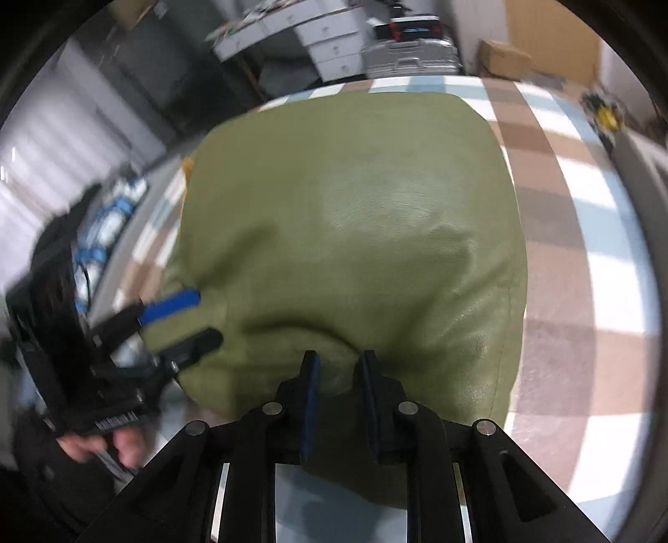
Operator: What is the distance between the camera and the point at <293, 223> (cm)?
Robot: It's 12.8 centimeters away.
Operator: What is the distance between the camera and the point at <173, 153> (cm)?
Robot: It's 172.7 centimeters away.
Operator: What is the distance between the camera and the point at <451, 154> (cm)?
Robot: It's 12.0 centimeters away.
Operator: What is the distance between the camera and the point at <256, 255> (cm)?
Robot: It's 13.8 centimeters away.
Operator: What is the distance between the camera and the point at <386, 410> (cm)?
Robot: It's 7.8 centimeters away.
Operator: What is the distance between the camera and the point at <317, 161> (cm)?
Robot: It's 12.8 centimeters away.
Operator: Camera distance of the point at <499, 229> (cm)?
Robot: I'd estimate 11.2 centimeters.
